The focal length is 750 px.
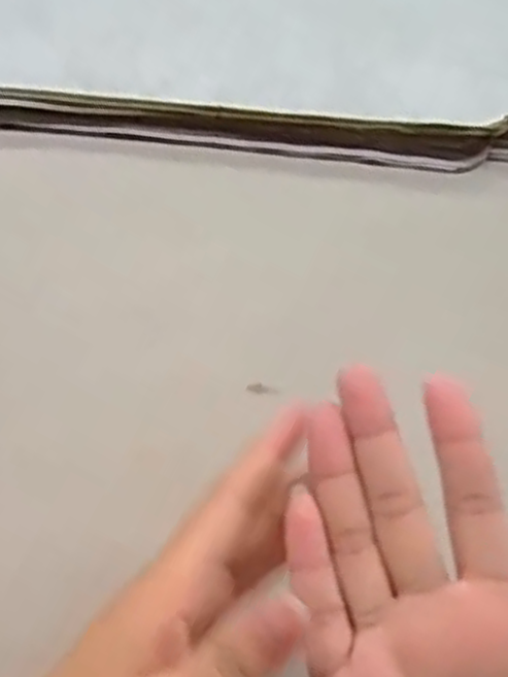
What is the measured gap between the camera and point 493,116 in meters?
0.41

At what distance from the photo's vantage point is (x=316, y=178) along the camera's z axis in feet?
1.38

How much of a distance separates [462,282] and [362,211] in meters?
0.07

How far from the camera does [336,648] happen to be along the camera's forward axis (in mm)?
235

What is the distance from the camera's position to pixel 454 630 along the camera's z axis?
0.23 m

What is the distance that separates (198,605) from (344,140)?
27.3cm

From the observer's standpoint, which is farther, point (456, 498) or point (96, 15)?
point (96, 15)

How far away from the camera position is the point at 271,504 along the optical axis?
0.26 metres

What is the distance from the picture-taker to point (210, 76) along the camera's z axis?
0.42 metres

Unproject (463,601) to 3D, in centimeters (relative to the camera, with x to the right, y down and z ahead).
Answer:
(6.6, 8.4, 23.9)

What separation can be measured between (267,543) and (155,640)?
2.04 inches

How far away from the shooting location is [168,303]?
0.41 m

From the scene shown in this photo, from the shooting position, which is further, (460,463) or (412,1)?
(412,1)

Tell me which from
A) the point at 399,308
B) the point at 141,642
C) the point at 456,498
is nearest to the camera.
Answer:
the point at 141,642

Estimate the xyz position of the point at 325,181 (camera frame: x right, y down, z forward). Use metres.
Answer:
(0.037, -0.082, 0.422)

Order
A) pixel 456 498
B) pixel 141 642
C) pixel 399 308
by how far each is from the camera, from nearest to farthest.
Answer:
pixel 141 642 < pixel 456 498 < pixel 399 308

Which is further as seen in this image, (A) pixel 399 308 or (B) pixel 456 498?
(A) pixel 399 308

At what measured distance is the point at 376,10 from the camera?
1.421ft

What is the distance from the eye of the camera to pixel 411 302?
420mm

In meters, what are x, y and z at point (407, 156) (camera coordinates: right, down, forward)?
(0.080, -0.095, 0.424)

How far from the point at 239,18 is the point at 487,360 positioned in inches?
8.85

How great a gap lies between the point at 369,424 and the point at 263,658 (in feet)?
0.28

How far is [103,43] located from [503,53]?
210 mm
